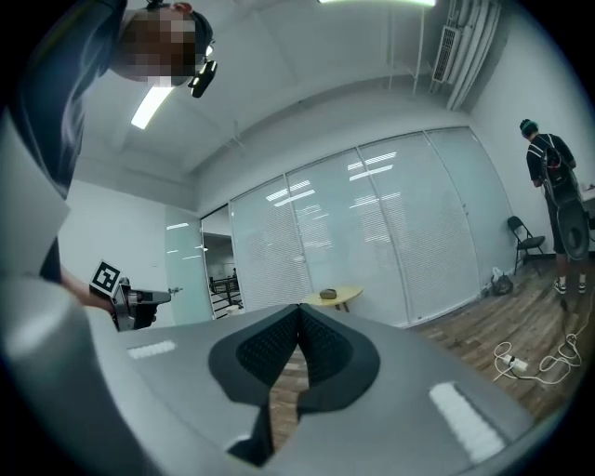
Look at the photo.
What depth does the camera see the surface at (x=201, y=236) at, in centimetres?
269.3 centimetres or so.
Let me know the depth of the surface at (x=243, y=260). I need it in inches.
86.2 inches or so.
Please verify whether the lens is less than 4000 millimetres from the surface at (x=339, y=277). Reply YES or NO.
YES.
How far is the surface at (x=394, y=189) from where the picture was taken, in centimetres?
148.5 centimetres or so.
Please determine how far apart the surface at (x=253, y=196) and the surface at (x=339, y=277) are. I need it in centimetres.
About 182.4 centimetres, straight-line.
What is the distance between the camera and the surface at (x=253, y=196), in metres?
The depth is 2.247 metres.
